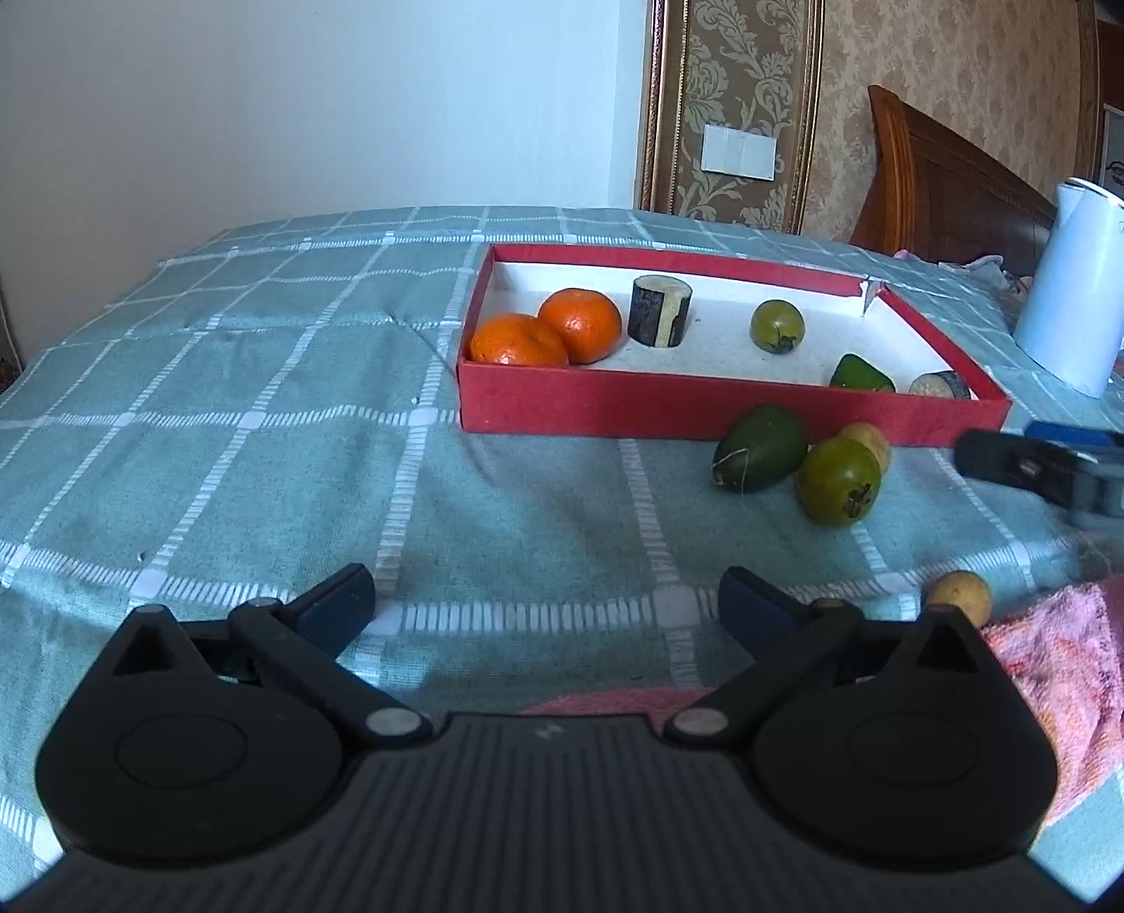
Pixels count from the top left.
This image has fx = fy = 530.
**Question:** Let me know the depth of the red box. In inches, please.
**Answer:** 8.3 inches

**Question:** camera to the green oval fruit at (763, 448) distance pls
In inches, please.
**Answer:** 7.3 inches

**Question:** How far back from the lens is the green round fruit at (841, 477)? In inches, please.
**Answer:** 6.6 inches

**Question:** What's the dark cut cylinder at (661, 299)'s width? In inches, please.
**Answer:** 1.3 inches

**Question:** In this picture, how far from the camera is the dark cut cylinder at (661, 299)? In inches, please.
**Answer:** 10.8 inches

